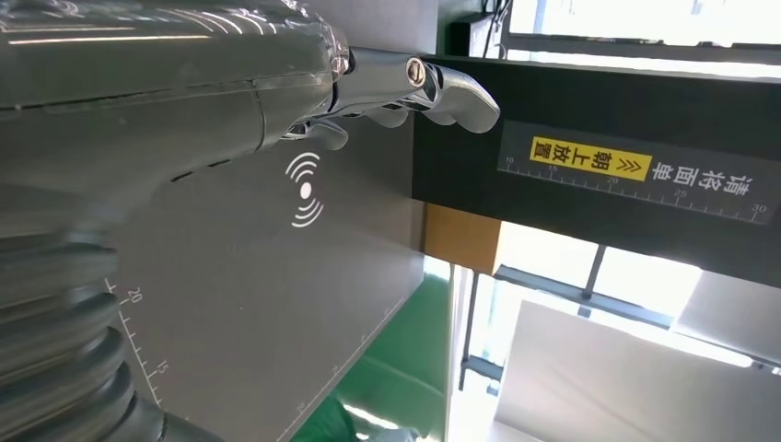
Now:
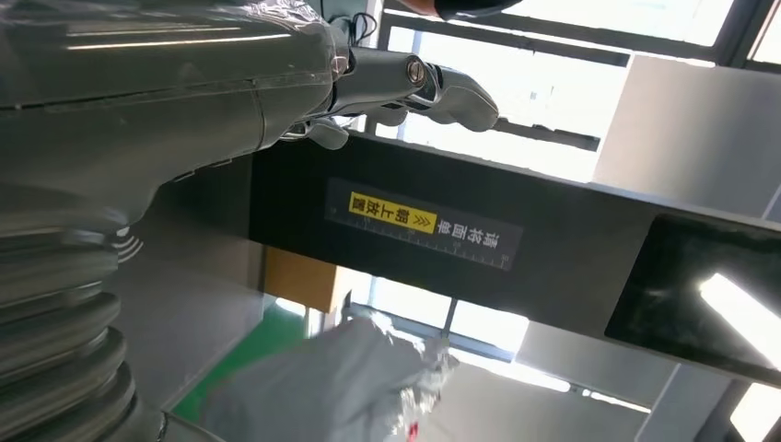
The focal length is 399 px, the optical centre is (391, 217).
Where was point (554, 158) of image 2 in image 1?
hidden
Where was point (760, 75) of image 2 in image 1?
out of view
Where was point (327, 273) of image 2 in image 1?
[491, 232]
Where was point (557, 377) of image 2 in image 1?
[734, 348]
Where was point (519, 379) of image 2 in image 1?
[681, 348]
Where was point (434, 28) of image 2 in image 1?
out of view
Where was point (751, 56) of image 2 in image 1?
out of view
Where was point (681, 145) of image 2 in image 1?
out of view
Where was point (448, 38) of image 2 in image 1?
out of view
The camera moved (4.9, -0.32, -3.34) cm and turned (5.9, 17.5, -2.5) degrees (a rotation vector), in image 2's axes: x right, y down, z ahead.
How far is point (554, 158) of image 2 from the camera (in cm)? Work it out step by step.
In image 1: hidden, so can't triangulate
Depth by eye ≈ 222.2 cm
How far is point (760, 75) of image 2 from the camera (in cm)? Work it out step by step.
In image 1: out of view, so can't triangulate
Depth by eye ≈ 173.7 cm
